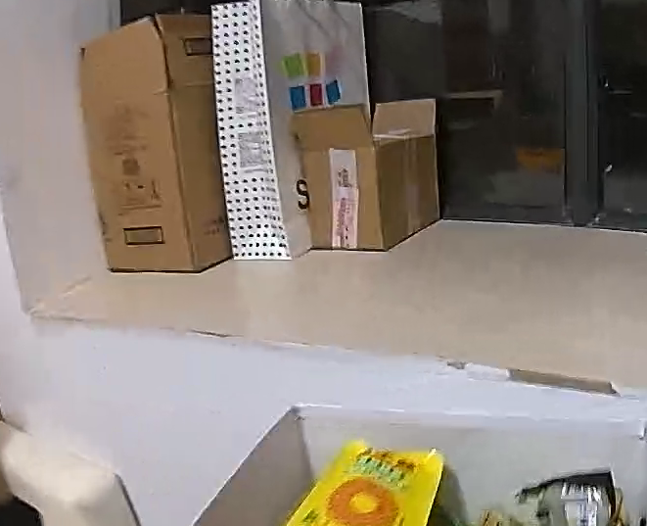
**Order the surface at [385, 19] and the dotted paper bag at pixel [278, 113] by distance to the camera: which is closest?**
Should be the dotted paper bag at pixel [278, 113].

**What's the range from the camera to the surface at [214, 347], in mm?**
Depth: 648 millimeters.

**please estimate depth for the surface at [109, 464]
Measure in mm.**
About 878 millimeters from the camera.

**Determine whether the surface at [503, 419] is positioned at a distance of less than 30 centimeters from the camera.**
no

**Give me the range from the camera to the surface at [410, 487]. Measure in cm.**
Its depth is about 39.1 centimeters.

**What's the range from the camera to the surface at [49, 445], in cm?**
The surface at [49, 445] sits about 95.9 centimeters away.

